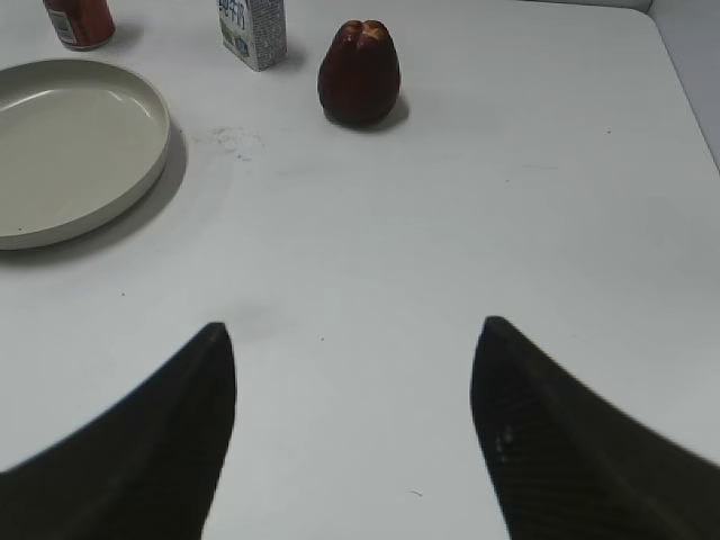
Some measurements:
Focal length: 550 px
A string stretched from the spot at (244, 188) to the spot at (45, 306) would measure 17.2 centimeters.
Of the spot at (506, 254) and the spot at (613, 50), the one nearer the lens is the spot at (506, 254).
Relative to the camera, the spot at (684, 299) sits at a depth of 38.8 centimeters.
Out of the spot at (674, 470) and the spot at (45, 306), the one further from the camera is the spot at (45, 306).
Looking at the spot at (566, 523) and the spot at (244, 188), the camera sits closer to the spot at (566, 523).
